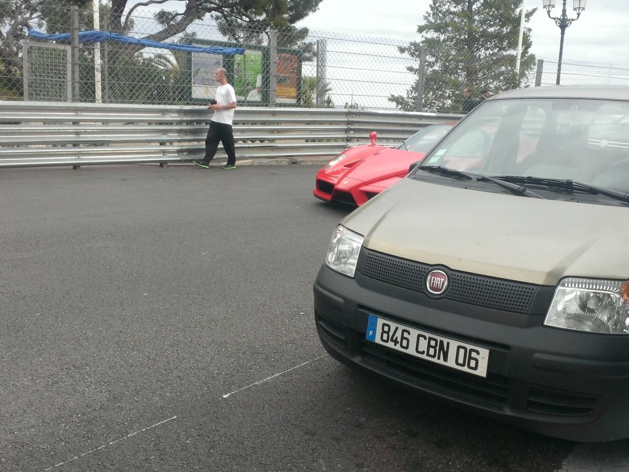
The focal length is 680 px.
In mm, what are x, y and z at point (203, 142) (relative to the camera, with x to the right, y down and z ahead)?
(-1938, -1631, 11863)

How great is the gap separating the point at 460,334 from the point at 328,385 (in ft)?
3.39

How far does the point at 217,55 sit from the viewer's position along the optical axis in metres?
12.7

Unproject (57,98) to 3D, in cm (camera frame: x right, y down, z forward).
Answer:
(-413, -221, 1096)

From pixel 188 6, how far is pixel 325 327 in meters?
25.2

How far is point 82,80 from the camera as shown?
35.9 feet

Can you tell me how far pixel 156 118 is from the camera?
1118cm

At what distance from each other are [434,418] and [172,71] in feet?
32.3

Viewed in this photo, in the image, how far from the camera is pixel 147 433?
2.85 m

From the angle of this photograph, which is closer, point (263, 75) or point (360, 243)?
point (360, 243)

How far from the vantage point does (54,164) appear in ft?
33.6

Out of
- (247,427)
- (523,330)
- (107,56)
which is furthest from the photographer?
(107,56)

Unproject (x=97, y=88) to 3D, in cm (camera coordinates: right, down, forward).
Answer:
(-348, -236, 1093)

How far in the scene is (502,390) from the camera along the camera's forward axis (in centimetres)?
257

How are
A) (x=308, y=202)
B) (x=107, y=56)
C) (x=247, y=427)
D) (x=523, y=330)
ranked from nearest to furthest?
(x=523, y=330)
(x=247, y=427)
(x=308, y=202)
(x=107, y=56)

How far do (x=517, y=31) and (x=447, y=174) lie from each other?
39768mm

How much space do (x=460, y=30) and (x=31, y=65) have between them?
107 ft

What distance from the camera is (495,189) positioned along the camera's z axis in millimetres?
3351

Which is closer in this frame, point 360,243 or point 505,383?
point 505,383

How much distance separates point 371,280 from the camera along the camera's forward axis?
2.91 metres

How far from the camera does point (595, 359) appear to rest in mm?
2406

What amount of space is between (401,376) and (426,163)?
1525 mm

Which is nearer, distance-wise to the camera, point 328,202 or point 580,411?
point 580,411
